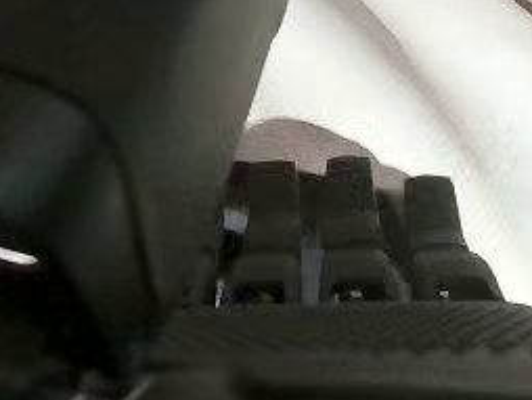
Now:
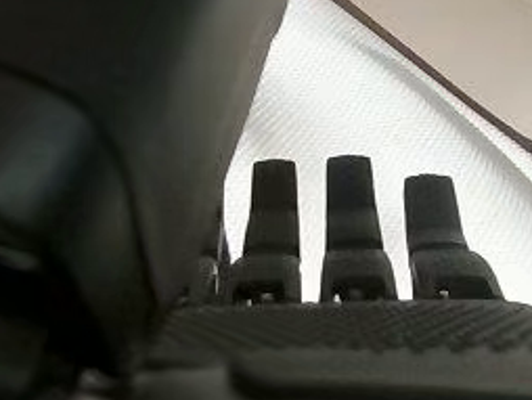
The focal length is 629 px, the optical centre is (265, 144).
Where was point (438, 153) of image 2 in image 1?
out of view
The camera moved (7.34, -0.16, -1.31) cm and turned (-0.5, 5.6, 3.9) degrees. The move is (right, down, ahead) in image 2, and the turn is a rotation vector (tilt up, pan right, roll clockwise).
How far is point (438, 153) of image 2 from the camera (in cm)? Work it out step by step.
Match in image 1: out of view, so can't triangulate
Depth ~ 42.3 cm
